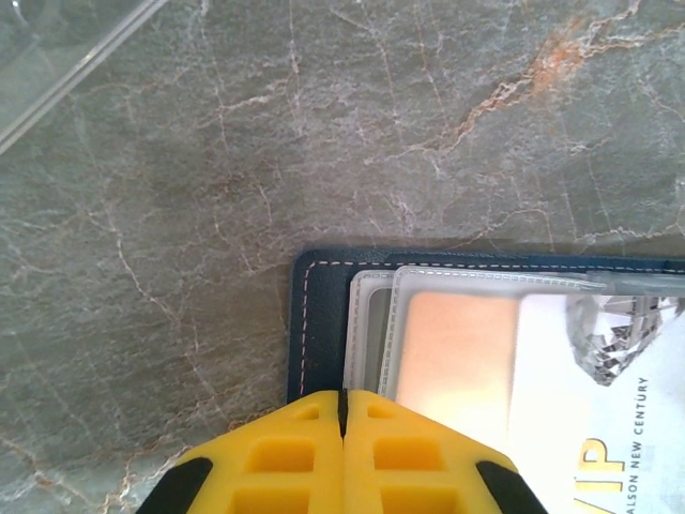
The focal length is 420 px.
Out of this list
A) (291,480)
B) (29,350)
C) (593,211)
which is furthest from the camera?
(593,211)

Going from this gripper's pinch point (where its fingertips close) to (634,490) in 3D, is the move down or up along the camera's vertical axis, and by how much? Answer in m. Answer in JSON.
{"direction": "down", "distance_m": 0.027}

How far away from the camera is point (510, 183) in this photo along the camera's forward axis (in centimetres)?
10.3

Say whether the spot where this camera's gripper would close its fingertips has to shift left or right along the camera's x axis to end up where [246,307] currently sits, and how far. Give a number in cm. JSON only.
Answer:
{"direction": "left", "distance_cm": 2.1}

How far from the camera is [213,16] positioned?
81 mm

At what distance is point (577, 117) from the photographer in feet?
0.34

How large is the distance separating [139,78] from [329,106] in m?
0.04

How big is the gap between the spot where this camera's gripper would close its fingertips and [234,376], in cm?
2.6

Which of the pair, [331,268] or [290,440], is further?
[331,268]

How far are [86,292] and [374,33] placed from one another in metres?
0.08

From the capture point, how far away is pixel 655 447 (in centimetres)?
10.9

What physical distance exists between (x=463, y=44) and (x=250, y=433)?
92 millimetres

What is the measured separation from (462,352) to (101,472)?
0.09m

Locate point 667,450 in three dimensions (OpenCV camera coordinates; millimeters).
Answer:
(87, 50, 110)

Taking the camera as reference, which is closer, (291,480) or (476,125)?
(291,480)

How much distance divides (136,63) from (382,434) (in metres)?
0.08

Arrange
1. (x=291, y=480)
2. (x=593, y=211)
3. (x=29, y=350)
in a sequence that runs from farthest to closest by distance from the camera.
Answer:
(x=593, y=211) → (x=29, y=350) → (x=291, y=480)

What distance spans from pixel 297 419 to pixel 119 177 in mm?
58

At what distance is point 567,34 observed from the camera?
9.9cm

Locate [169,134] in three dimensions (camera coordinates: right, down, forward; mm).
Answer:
(-33, -24, 83)

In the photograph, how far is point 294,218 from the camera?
0.301 ft

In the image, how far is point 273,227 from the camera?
91 mm

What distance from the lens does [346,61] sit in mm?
89

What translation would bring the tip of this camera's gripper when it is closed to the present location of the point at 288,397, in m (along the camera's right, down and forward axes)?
(-0.012, -0.002, 0.003)

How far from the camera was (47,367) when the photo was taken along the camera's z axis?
0.09 meters

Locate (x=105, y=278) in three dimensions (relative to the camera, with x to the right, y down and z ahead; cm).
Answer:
(-4.7, 0.4, 8.5)

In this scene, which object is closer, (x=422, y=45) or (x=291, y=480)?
(x=291, y=480)
